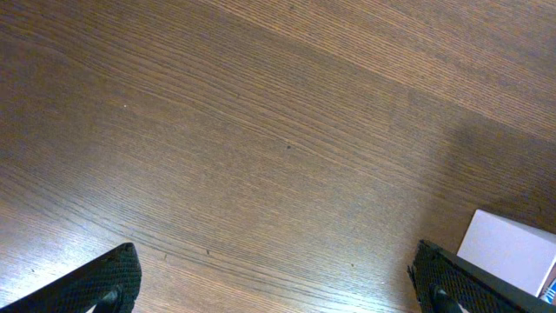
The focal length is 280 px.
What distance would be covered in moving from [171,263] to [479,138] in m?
0.370

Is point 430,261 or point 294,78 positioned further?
point 294,78

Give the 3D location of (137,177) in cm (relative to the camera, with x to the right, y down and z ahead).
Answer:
(-15.4, 2.3, 30.6)

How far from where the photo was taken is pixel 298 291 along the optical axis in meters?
0.325

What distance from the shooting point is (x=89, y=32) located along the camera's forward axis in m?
0.288

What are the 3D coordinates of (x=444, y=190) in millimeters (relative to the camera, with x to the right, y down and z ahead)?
(184, 38, 312)

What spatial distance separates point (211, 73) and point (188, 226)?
0.552 ft

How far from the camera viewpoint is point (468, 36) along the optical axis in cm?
29.3

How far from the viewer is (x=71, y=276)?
0.229 ft

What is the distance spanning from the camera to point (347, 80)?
0.972 feet

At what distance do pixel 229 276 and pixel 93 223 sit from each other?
0.164m

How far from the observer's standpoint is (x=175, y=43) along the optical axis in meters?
0.290

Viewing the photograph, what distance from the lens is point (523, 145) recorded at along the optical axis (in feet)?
1.006

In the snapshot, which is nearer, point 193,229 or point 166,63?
point 166,63

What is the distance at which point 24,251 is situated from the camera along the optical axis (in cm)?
31.6

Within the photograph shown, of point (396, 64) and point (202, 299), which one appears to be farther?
point (202, 299)

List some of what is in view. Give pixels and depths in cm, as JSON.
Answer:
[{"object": "container", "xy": [512, 253], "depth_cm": 25.3}]

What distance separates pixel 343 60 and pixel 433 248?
0.807 ft
